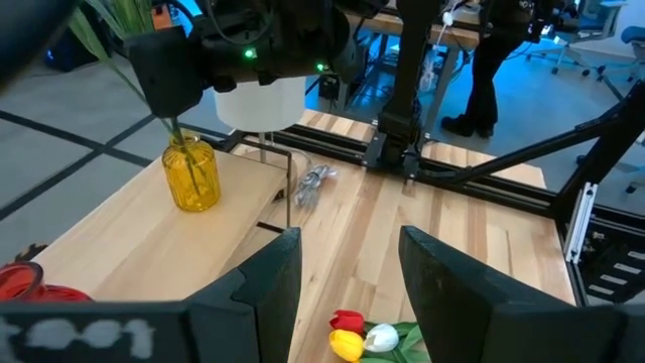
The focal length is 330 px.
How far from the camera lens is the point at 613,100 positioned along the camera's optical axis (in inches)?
133.77

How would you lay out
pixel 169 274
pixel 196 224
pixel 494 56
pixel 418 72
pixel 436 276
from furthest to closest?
1. pixel 494 56
2. pixel 418 72
3. pixel 196 224
4. pixel 169 274
5. pixel 436 276

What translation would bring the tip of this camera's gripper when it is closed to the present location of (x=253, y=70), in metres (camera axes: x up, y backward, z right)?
(0.120, -0.178, -0.073)

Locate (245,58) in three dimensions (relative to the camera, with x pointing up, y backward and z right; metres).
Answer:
(0.109, -0.281, -0.068)

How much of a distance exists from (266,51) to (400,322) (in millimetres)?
418

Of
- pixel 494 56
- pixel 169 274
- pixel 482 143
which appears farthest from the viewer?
pixel 482 143

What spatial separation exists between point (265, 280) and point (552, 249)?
0.725 metres

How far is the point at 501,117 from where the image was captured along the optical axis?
2.882 m

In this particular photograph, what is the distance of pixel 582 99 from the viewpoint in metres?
3.350

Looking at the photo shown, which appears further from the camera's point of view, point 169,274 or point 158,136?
point 158,136

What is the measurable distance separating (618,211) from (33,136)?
2.918 metres

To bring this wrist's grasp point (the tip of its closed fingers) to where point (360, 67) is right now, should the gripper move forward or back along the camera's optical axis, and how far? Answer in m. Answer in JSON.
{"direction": "forward", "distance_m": 0.198}

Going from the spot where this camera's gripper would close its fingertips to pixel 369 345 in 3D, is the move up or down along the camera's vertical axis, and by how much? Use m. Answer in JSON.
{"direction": "down", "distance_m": 0.186}

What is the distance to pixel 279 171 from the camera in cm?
49.9

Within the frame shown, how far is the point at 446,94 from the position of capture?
3001 mm

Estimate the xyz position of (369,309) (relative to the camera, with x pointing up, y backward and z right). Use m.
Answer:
(-0.191, -0.501, 0.069)

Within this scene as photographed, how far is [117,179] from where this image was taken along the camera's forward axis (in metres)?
1.883

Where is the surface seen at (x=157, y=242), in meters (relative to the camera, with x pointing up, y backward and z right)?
(-0.068, -0.384, -0.197)

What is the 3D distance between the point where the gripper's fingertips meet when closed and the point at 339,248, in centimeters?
48.4

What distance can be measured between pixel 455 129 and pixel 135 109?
2477 millimetres

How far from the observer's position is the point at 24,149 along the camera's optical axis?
2.006m

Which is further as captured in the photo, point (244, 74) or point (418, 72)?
point (418, 72)

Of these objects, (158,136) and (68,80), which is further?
(68,80)

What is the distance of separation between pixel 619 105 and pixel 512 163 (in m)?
0.183

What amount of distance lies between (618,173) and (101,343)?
2.989 m

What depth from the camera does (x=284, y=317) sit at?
0.078 meters

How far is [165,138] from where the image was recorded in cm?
221.6
